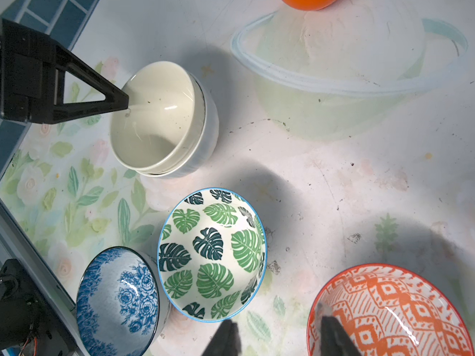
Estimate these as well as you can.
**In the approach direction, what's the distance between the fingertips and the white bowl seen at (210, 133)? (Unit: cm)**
19.7

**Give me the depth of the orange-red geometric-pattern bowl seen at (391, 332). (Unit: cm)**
22.5

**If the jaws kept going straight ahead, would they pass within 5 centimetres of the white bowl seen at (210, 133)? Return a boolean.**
False

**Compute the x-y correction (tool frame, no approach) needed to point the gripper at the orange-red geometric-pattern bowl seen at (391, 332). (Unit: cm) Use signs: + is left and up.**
(-11.0, -12.4)

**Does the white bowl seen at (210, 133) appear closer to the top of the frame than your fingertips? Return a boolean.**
True

